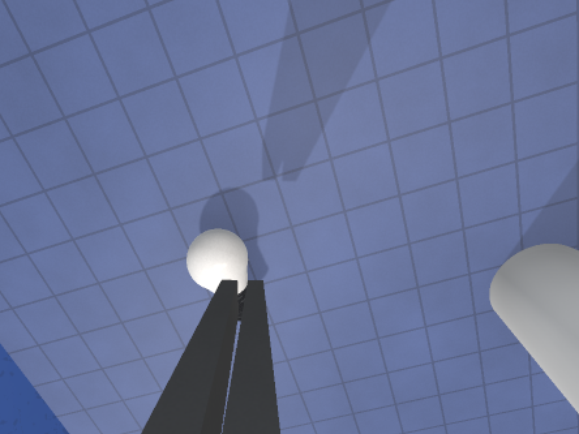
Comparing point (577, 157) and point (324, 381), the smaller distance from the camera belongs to point (577, 157).
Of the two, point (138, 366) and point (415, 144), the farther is point (138, 366).
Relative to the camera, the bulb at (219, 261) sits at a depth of 0.128 meters.
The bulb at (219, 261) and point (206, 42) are 0.086 meters apart.
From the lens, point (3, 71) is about 0.121 meters away.
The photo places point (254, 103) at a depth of 0.130 meters.
